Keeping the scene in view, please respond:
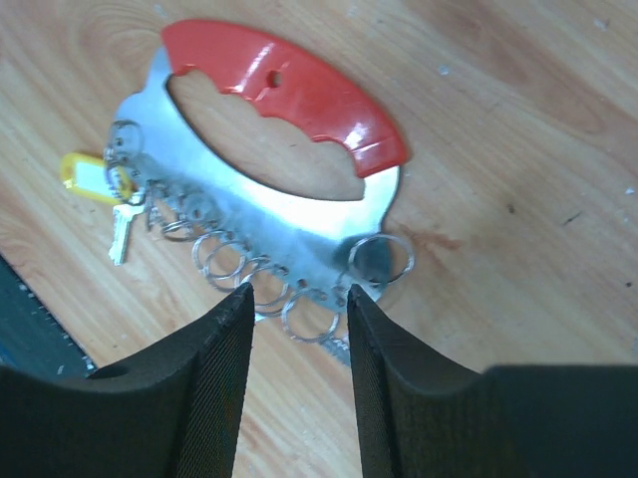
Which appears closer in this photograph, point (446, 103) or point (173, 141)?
point (446, 103)

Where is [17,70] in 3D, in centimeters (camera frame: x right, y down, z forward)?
(-16.7, -9.3, 23.3)

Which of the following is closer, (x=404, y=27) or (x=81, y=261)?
(x=404, y=27)

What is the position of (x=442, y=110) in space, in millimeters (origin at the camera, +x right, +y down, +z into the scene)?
(42, -45, 147)

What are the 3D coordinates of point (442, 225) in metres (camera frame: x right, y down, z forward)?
(0.045, -0.005, 0.156)

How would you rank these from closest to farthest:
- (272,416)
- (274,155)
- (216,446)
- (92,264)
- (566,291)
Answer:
(216,446)
(566,291)
(274,155)
(272,416)
(92,264)

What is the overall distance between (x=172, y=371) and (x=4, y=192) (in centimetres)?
26.2

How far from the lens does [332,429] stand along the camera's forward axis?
19.9cm

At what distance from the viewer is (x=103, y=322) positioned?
0.828ft

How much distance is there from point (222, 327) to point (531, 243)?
4.20 inches

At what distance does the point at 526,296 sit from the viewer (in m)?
0.15

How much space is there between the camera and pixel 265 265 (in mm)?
191

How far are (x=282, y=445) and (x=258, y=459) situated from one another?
2.1cm

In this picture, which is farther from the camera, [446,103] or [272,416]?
[272,416]

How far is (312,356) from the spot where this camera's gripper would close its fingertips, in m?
0.06

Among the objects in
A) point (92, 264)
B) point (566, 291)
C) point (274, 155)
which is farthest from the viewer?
point (92, 264)

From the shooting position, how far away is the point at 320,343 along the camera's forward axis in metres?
0.19

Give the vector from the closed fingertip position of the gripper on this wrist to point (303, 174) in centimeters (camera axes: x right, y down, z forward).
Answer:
(0.0, -4.5, 2.6)

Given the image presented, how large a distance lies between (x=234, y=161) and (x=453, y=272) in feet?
0.34

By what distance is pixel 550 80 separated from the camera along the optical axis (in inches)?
5.20

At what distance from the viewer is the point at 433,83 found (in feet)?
0.48

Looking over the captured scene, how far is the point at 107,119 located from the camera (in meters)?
0.21

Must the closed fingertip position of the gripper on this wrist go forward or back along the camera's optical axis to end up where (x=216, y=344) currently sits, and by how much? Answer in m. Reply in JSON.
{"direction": "back", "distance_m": 0.057}

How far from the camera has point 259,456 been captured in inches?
8.78

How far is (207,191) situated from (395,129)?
90mm

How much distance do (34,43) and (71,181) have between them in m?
0.07

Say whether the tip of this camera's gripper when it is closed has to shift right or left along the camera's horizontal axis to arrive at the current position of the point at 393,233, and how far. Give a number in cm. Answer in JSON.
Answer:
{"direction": "right", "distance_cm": 3.5}
